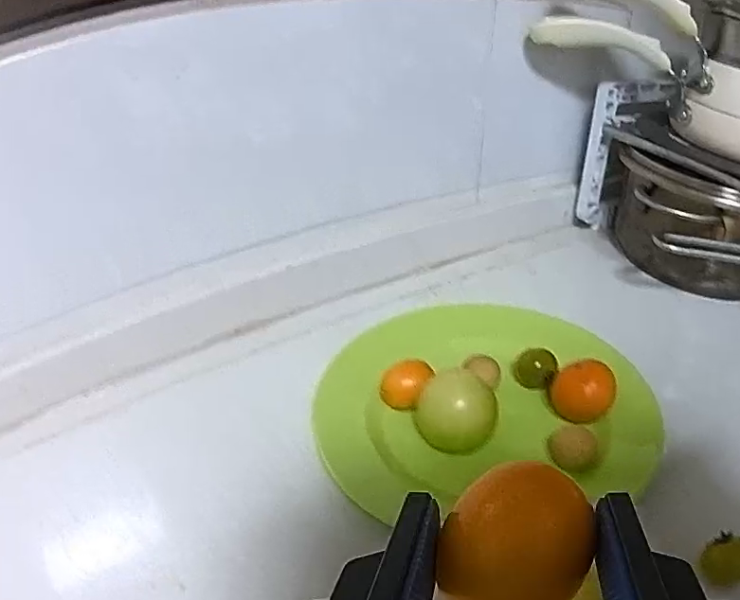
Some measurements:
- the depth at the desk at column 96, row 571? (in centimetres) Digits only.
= 28.1
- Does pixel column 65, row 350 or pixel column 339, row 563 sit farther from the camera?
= pixel column 65, row 350
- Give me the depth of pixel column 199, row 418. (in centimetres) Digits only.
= 38.4
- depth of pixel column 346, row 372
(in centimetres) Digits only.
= 38.7
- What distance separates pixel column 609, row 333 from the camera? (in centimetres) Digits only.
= 44.1
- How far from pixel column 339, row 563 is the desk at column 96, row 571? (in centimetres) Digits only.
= 14.5
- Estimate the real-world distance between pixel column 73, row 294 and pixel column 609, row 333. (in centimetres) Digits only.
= 41.7
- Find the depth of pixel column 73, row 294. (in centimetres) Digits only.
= 38.9
